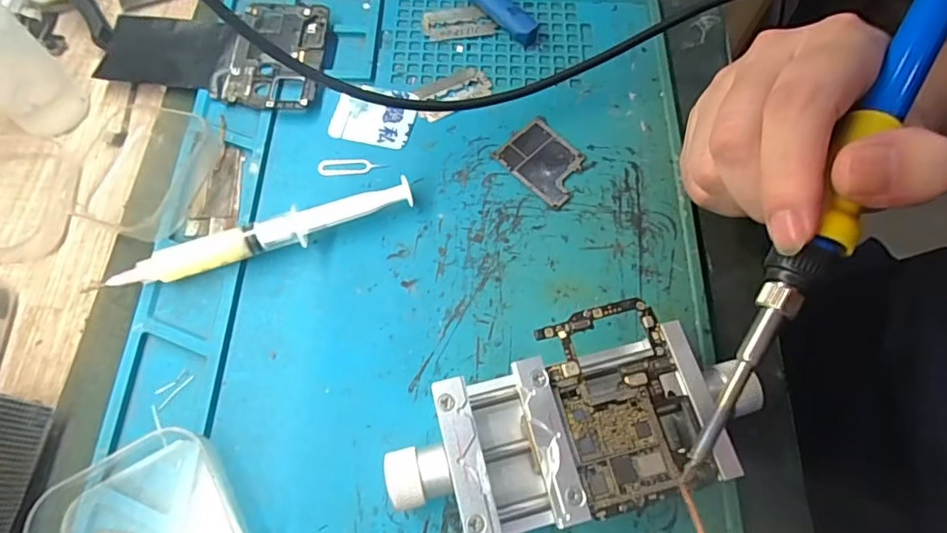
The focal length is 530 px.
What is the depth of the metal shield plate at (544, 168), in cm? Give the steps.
Opposite edges: (507, 141), (570, 197)
Physical size ≈ 4.1 cm
Size in pixels = √((570 - 507)² + (197 - 141)²) = 84 px
Distance = focal length · physical size / size in pixels = 530 · 4.1 / 84 = 25.9 cm
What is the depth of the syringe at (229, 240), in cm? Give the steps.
Opposite edges: (83, 290), (411, 191)
Physical size ≈ 15.3 cm
Size in pixels = √((411 - 83)² + (290 - 191)²) = 343 px
Distance = focal length · physical size / size in pixels = 530 · 15.3 / 343 = 23.6 cm
